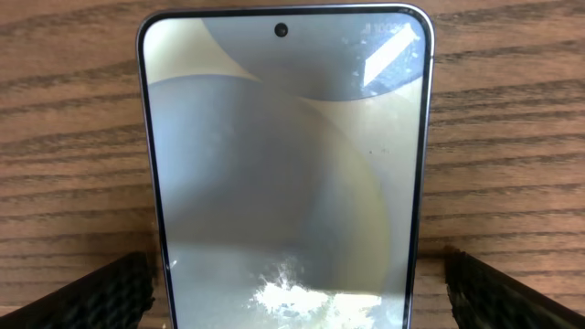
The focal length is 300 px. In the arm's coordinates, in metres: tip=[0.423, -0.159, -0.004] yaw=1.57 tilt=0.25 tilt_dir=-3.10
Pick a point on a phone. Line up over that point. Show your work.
Phone: at (287, 87)
Where the gripper would land: (290, 267)
Offset right in the image ≈ -0.001 m
Offset up in the image ≈ 0.057 m
Image right, in the arm's axes = (cos(yaw), sin(yaw)) = (cos(1.57), sin(1.57)) = (0.001, 1.000)
Image up, in the arm's axes = (-sin(yaw), cos(yaw)) = (-1.000, 0.001)
Move = offset right × image right + offset up × image up = -0.001 × (0.001, 1.000) + 0.057 × (-1.000, 0.001) = (-0.057, -0.001) m
Target = tip + move = (0.423, -0.159) + (-0.057, -0.001) = (0.366, -0.160) m
Distance to move = √((-0.057)² + (-0.001)²) = 0.057 m
Lined up before moving (within 0.02 m)? 0.057 ≥ 0.02, so no
